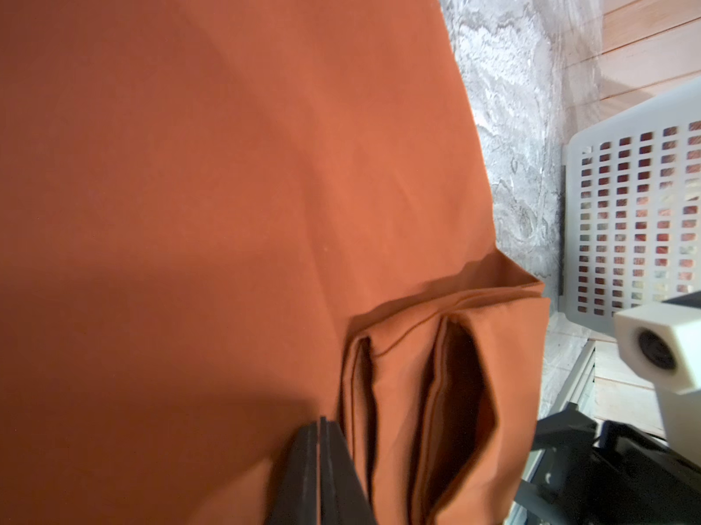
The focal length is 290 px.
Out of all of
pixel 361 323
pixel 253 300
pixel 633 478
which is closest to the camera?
pixel 253 300

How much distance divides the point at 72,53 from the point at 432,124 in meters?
0.13

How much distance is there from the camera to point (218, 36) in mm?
69

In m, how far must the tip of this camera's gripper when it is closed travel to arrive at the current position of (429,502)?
0.07

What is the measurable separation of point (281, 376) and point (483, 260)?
144 mm

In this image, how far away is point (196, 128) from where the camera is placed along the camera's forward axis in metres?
0.07

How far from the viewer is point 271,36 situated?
3.17 inches

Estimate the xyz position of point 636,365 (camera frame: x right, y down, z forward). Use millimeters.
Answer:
(145, 50, 167)

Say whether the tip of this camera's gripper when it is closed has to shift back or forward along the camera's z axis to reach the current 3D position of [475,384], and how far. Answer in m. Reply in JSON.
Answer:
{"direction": "forward", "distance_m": 0.054}

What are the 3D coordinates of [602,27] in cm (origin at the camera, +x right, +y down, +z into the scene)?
(37.0, -32.7, 48.8)

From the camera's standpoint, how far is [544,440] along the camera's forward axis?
190 millimetres

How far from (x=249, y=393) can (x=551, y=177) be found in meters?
0.35

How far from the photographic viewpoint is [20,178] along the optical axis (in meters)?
0.04

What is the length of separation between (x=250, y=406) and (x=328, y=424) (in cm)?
2.5

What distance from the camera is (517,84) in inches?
9.30

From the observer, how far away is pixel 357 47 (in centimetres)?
10.7

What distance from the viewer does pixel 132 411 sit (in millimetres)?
56

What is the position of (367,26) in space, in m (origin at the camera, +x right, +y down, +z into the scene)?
(0.005, -0.082, 0.111)

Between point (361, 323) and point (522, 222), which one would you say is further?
point (522, 222)

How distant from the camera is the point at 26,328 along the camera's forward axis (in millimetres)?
45

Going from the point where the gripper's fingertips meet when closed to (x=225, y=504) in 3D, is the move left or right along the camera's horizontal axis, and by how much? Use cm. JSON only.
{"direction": "left", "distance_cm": 2.1}

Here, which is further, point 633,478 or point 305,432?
point 633,478

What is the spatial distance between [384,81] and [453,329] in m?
0.10

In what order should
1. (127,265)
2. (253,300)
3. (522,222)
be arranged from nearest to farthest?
(127,265)
(253,300)
(522,222)

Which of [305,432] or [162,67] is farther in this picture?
[305,432]

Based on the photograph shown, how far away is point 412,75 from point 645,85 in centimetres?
59.7

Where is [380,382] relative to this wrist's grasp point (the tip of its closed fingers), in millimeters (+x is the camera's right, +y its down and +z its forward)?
(20, -12, 11)
